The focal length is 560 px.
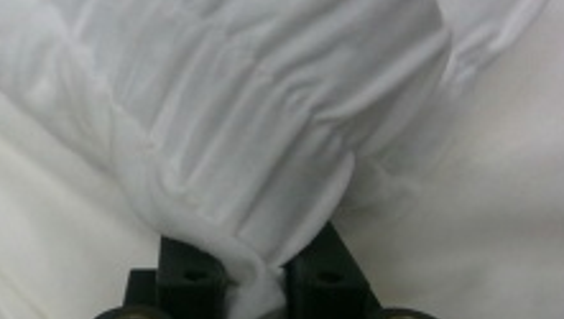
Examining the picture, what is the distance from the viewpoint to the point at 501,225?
5.37 inches

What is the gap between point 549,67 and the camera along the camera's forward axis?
174mm

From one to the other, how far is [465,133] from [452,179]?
0.02 m

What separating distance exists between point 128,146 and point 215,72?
0.02m

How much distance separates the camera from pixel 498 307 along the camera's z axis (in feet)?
0.43

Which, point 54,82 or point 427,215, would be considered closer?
point 54,82

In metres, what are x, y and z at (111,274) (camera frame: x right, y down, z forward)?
(-0.036, 0.024, 0.111)

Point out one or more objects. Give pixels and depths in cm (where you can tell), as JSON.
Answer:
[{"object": "ribbed band", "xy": [192, 75]}, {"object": "fabric", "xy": [248, 304], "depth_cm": 8.5}]

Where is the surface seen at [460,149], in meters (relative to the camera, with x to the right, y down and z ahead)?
(0.043, -0.002, 0.149)

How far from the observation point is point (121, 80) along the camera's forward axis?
0.09 metres

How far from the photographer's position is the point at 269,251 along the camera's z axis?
0.09 metres

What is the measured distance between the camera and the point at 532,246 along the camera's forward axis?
0.452 ft

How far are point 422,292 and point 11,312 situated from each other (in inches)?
3.70

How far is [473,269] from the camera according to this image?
133 mm

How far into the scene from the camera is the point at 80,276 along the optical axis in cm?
11.2

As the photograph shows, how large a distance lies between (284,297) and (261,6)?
44mm
